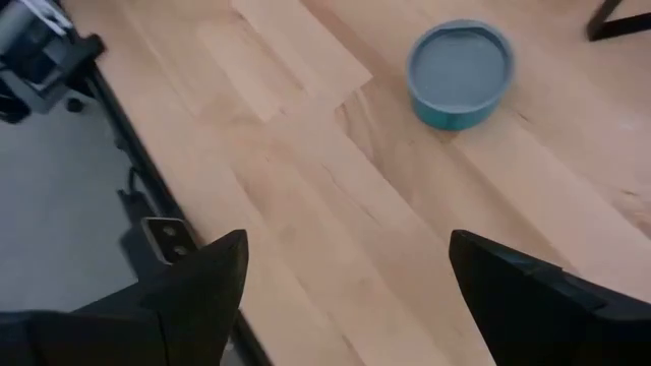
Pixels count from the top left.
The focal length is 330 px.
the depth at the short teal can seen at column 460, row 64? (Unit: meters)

Looks like 0.214 meters.

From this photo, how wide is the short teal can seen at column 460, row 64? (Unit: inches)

2.4 inches

